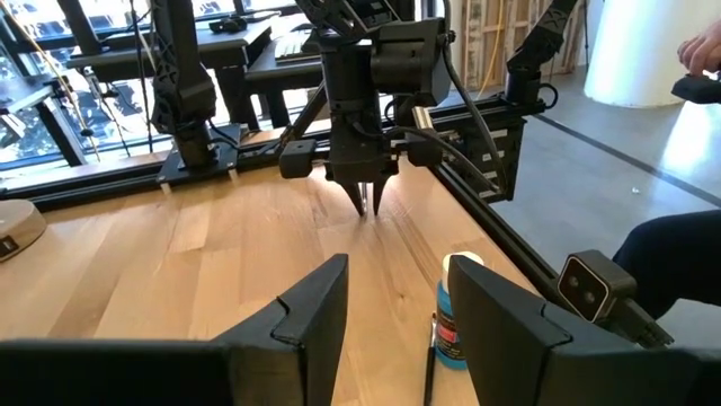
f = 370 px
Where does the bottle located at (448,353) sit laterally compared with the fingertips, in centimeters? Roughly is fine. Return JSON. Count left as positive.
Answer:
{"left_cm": -6}
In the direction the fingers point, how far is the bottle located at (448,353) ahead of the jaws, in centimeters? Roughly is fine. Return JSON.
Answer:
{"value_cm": 13}
